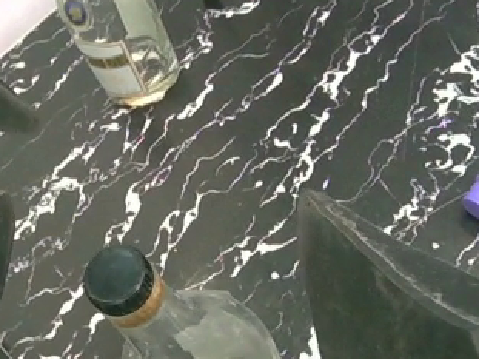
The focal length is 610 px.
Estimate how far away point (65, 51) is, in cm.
75.7
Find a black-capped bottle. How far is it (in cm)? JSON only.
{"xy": [105, 5], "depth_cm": 55.4}
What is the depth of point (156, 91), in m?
0.64
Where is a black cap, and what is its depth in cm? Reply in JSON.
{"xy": [119, 276], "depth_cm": 24.1}
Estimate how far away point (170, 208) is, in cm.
56.4
